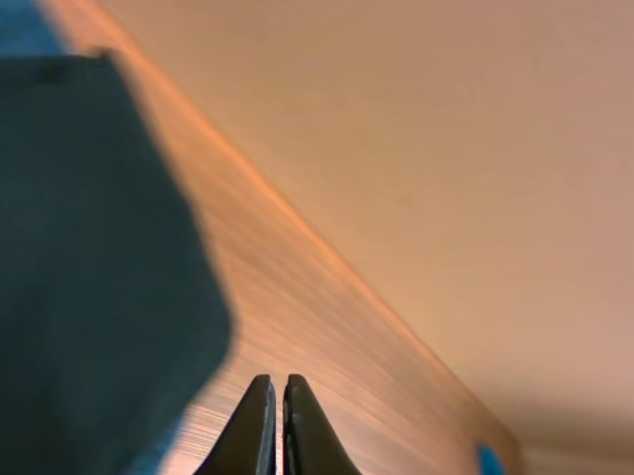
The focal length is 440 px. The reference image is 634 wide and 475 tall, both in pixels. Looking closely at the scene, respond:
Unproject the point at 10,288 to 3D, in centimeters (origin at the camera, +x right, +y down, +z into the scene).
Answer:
(-13.0, 2.2, 17.4)

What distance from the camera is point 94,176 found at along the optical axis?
0.652ft

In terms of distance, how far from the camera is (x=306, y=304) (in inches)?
19.63

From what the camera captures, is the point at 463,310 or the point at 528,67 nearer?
the point at 528,67

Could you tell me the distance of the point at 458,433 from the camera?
2.602 feet

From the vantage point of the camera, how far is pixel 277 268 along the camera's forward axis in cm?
47.0

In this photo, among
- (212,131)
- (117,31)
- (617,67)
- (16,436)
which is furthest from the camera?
(212,131)

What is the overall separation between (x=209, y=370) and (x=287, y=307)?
243 mm

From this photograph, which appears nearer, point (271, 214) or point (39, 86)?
point (39, 86)

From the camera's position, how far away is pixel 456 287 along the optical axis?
0.59m

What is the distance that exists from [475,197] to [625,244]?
157 millimetres

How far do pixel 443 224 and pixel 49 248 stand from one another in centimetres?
39.6

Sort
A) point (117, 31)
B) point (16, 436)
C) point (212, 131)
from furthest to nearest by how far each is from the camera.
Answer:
point (212, 131)
point (117, 31)
point (16, 436)

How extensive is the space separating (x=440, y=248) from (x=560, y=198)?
140 millimetres

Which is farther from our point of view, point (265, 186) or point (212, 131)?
point (265, 186)

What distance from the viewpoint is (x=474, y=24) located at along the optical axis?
302 millimetres

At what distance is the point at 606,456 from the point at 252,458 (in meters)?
1.31

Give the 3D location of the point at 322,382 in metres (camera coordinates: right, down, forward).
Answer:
(0.005, 0.164, 0.493)

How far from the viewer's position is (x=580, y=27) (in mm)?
290

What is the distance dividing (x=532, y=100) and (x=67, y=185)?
0.32m

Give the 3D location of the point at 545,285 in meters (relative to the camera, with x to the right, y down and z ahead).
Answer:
(0.274, 0.058, 0.544)

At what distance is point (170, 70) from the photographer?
387 millimetres

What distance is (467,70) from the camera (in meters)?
0.33
